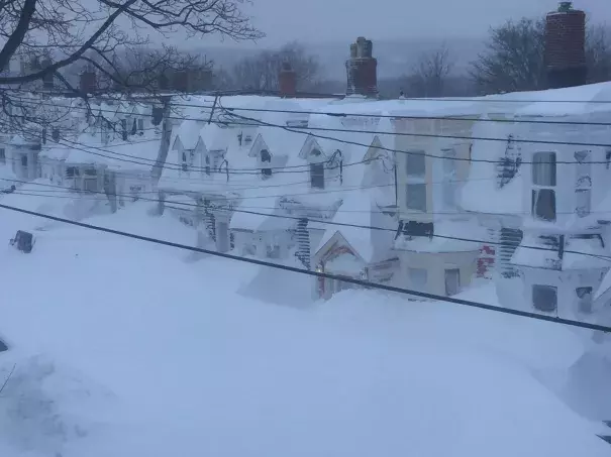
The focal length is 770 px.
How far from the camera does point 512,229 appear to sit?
707 inches

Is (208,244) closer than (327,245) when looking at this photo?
No

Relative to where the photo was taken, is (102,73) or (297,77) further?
(297,77)

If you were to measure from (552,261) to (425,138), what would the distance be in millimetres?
4441

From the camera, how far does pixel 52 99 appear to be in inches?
627

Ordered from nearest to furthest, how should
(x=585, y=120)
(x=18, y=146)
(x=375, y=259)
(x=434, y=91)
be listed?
(x=585, y=120) < (x=375, y=259) < (x=434, y=91) < (x=18, y=146)

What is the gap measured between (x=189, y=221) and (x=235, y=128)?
180 inches

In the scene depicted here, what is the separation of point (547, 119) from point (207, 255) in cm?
1381

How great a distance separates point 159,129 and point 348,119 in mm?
12181

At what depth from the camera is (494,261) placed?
18875 mm

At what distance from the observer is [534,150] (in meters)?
16.6

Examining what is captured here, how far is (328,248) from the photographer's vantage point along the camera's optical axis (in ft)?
69.1

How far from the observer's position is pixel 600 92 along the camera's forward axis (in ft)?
50.4

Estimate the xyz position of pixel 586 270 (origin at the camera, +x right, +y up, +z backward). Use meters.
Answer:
(6.00, -0.91, -16.36)

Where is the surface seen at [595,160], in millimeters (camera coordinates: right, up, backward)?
(6072, 1418, -16047)

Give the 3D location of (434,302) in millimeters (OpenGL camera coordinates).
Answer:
(3177, -1812, -18828)

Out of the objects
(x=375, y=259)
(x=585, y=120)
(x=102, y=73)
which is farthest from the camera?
(x=375, y=259)

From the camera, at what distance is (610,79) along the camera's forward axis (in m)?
31.5

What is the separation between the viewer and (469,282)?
1922cm

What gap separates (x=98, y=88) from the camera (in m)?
10.7

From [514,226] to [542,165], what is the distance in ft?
5.46

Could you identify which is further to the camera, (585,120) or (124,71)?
(585,120)

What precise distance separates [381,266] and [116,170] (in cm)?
1731
